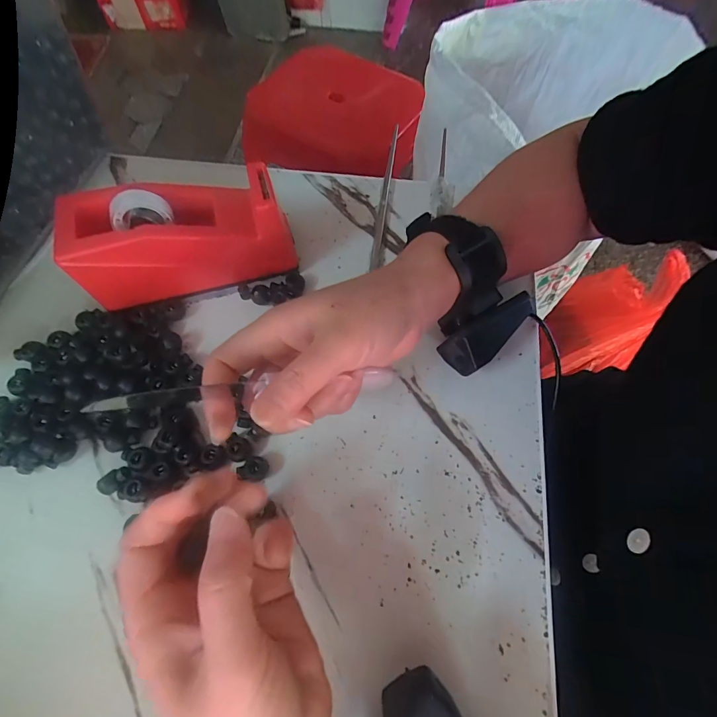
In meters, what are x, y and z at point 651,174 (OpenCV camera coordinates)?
(0.186, -0.116, 0.250)

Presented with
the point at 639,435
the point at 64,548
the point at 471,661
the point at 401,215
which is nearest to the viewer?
the point at 471,661

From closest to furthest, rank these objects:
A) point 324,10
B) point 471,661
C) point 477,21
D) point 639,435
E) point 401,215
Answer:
1. point 471,661
2. point 401,215
3. point 639,435
4. point 477,21
5. point 324,10

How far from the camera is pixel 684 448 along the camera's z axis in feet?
1.264

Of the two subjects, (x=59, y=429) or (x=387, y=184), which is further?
(x=387, y=184)

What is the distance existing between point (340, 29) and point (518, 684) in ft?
6.149

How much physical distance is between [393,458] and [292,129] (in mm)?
697

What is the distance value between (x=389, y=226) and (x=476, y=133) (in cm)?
24.2

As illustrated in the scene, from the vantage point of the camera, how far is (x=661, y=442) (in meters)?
0.393

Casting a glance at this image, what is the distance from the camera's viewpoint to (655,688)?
1.148ft

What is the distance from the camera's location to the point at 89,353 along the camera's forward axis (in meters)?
0.280

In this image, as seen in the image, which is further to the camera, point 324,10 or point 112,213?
point 324,10

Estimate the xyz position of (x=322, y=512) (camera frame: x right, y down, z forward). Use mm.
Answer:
(-23, 97, 248)

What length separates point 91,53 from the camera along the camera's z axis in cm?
138.7

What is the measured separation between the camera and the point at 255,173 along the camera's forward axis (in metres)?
0.274

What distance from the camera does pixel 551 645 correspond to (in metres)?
0.218

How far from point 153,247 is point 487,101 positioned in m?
0.401

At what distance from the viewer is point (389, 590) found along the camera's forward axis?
0.231 m

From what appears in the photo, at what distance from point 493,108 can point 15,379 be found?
20.28 inches

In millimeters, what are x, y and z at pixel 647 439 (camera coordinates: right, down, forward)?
(291, 82, 397)

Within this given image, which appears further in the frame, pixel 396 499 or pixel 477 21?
pixel 477 21

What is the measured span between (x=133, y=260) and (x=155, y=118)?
4.672 feet

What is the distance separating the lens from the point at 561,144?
11.63 inches
